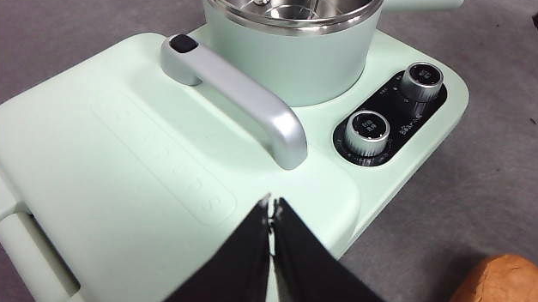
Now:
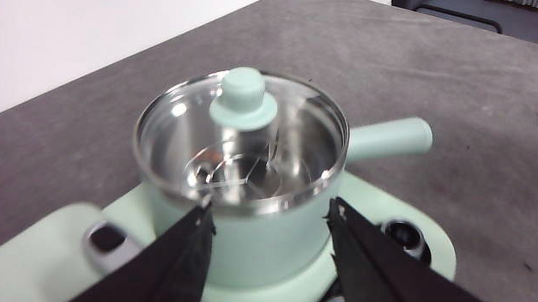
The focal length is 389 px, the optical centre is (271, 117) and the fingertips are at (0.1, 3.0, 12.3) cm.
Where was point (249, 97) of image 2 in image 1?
out of view
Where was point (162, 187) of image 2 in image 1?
[227, 6]
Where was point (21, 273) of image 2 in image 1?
[111, 73]
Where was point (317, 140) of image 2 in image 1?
out of view
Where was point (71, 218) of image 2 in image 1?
[145, 40]
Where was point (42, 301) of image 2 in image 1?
[131, 89]
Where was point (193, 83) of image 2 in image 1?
out of view
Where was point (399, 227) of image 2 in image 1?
[422, 69]
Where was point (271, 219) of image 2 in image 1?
[313, 38]
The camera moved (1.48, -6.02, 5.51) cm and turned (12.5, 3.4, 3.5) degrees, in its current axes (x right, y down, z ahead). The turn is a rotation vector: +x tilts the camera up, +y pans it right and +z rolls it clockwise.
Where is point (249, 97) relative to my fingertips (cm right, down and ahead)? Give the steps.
In image 1: out of view, so can't triangulate
Estimated depth ~ 26.8 cm
Right of the camera = (x - centre x) * depth / focal length = (249 - 271) * 26.8 / 389 = -1.5 cm
Down from the camera = (y - centre y) * depth / focal length = (97 - 117) * 26.8 / 389 = -1.4 cm
From the fingertips = (right, down, depth) - fingertips = (-1.5, -1.4, 26.8) - (0.1, 3.0, 12.3) = (-1.6, -4.4, 14.5) cm
Would the fingertips close on that exact spot? no
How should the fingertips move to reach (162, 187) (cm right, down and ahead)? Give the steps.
In image 1: (227, 6)
Lens distortion: small
Corrected for the turn = (227, 6) rotated by (-12.5, -3.4, -3.5) degrees = (201, 97)
Disparity in y = 97 - 187 = -90 px
Pixels from centre = 97 - 117 = -20 px
Depth = (focal length * move down - pixels from centre * move ahead) / disparity = (389 * (-6.02) - (-20) * 5.51) / (-90) = (-2341.78 - (-110.2)) / (-90) = -2231.58 / (-90) = 24.8 cm
Right of the camera = (x - centre x) * depth / focal length = (162 - 271) * 24.8 / 389 = -6.9 cm
Down from the camera = (y - centre y) * depth / focal length = (187 - 117) * 24.8 / 389 = 4.5 cm
From the fingertips = (right, down, depth) - fingertips = (-6.9, 4.5, 24.8) - (0.1, 3.0, 12.3) = (-7.0, 1.5, 12.5) cm
Would the fingertips close on that exact spot? no
